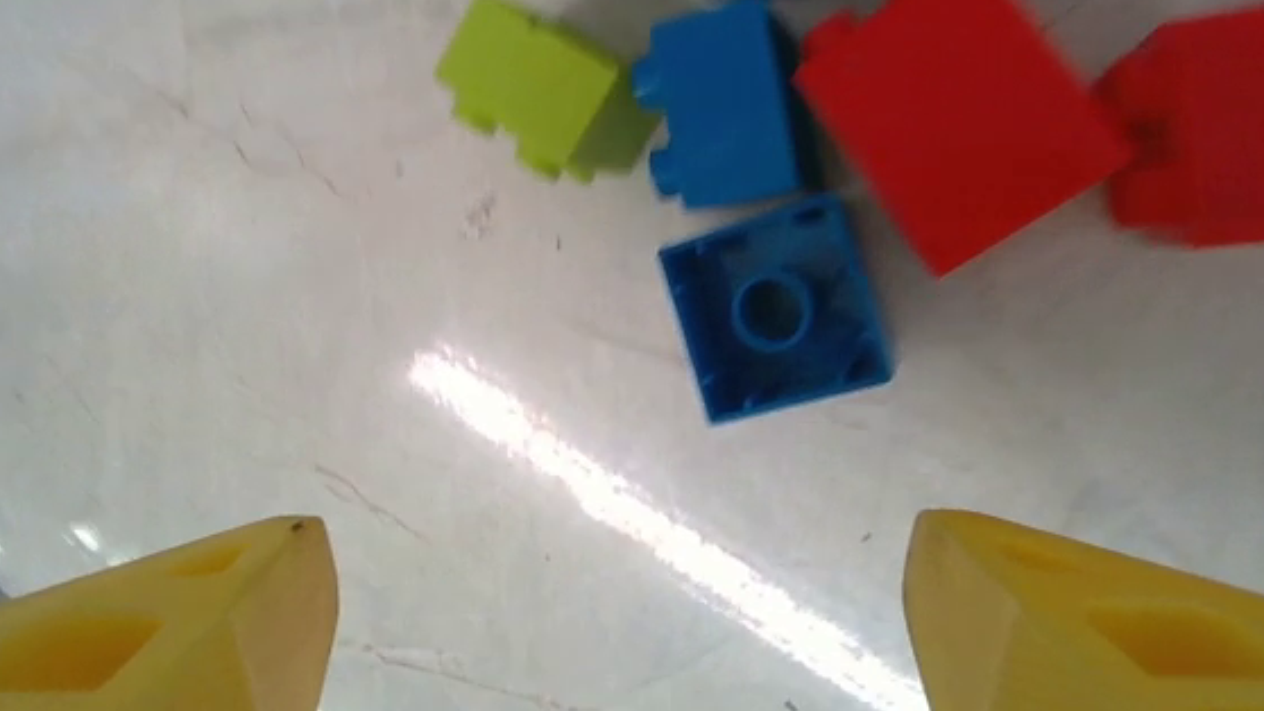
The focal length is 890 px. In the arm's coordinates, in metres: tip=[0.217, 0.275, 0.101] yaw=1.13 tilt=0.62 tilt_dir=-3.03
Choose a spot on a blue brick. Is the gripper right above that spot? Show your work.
Blue brick: at (775, 309)
Where the gripper would land: (767, 431)
Error right in the image ≈ 0.005 m
Error up in the image ≈ 0.023 m
Image right, in the arm's axes = (cos(yaw), sin(yaw)) = (cos(1.13), sin(1.13)) = (0.427, 0.904)
Image up, in the arm's axes = (-sin(yaw), cos(yaw)) = (-0.904, 0.427)
Move = error right × image right + error up × image up = 0.005 × (0.427, 0.904) + 0.023 × (-0.904, 0.427) = (-0.019, 0.014) m
New position = tip + move = (0.217, 0.275) + (-0.019, 0.014) = (0.198, 0.289) m
Length of the move = √((-0.019)² + 0.014²) = 0.024 m
Lined up (within 0.02 m)? 0.024 ≥ 0.02, so no
